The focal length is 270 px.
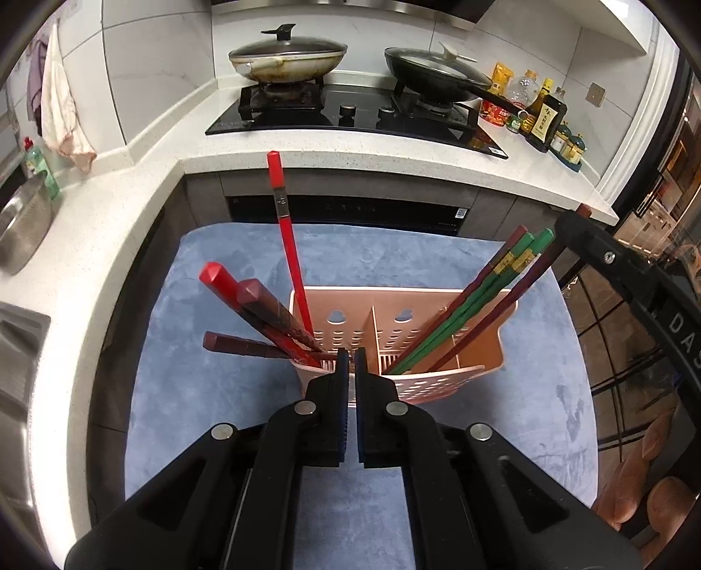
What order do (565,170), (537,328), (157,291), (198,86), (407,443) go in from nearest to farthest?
(407,443) < (537,328) < (157,291) < (198,86) < (565,170)

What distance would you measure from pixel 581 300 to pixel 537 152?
131.5 cm

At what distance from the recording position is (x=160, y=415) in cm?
23.4

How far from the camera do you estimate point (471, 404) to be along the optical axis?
285 mm

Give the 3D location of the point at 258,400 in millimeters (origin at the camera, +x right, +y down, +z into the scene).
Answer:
(-103, 129, 267)

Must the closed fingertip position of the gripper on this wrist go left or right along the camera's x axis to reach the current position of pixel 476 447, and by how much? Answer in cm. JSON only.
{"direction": "right", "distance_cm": 3.3}

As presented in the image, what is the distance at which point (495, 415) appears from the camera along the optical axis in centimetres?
27.8

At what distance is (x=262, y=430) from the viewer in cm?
6.9

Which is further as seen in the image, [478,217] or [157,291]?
[478,217]

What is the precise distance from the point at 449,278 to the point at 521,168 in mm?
458

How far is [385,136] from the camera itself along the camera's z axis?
52.3cm

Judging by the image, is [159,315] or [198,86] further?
[198,86]

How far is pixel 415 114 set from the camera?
0.610 meters

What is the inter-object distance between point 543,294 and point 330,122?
1.860 ft

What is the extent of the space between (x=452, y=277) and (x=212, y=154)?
496mm

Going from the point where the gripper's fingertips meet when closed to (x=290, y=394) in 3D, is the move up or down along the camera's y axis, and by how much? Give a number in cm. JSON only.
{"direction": "down", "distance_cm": 8.7}

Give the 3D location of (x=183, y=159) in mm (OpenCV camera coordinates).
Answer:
(-342, -254, 429)

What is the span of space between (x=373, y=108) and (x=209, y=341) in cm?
73.6

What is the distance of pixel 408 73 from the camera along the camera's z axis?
1.720 feet

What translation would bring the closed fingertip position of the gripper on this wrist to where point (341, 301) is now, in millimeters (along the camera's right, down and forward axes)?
(-7, -22, 73)

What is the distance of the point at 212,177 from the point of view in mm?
490

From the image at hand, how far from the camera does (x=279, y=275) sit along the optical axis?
1.183 ft

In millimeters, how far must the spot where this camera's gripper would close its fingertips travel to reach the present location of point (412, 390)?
98

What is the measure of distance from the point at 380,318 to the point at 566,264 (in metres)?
1.018

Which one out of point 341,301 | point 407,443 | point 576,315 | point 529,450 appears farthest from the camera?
point 576,315

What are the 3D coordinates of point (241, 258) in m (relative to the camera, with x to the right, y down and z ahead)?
(-0.161, -0.039, 0.370)

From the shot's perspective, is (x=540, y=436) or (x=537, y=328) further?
(x=537, y=328)
